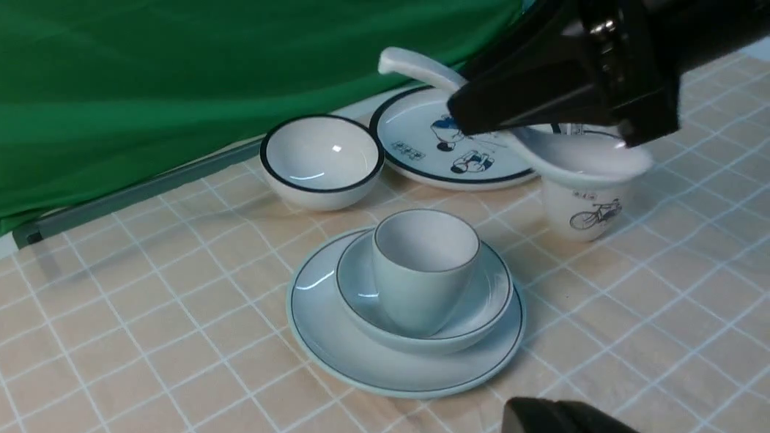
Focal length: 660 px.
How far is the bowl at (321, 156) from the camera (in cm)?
59.4
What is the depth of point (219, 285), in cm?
55.4
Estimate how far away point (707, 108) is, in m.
0.73
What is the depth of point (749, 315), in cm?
51.1
